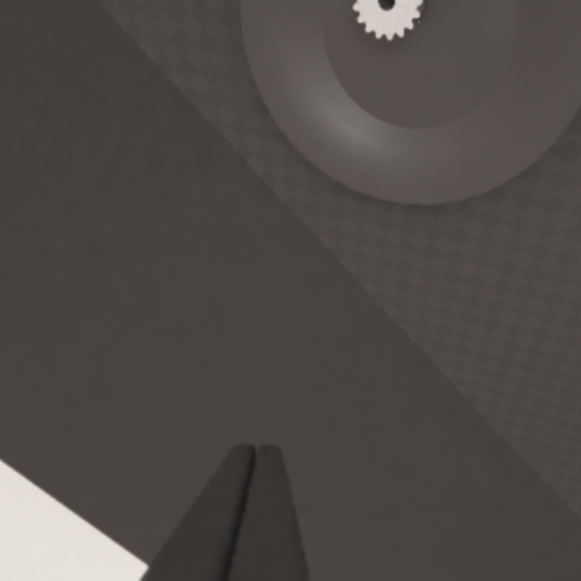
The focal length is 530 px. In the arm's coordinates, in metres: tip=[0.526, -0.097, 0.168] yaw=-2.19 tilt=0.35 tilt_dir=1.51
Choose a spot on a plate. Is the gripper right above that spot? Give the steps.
Plate: pixel (425, 89)
Where the gripper would land: (450, 93)
Error right in the picture: about -0.015 m
Error up in the picture: about 0.000 m
Picture right, in the arm's axes = (cos(yaw), sin(yaw)) = (cos(-2.19), sin(-2.19)) = (-0.580, -0.814)
Picture up, in the arm's axes = (-sin(yaw), cos(yaw)) = (0.814, -0.580)
Move = error right * picture right + error up * picture up = -0.015 * (-0.580, -0.814) + 0.000 * (0.814, -0.580) = (0.009, 0.012) m
Target = tip + move = (0.526, -0.097) + (0.009, 0.012) = (0.535, -0.085) m
Length of the move = sqrt(0.009^2 + 0.012^2) = 0.015 m
Lined up (within 0.02 m)? 0.015 < 0.02, so yes
